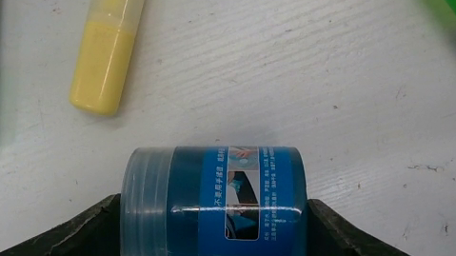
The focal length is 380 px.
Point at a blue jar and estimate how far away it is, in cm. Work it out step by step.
Location: (213, 217)
Edges: (121, 219), (306, 219)
Apparent size = 306 - 121 = 185 px
Real size ≈ 6.3 cm
Depth = focal length × real size / apparent size = 380 × 6.3 / 185 = 12.9 cm
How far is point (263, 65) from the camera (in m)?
0.19
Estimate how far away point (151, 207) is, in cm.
12.7
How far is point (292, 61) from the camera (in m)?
0.19
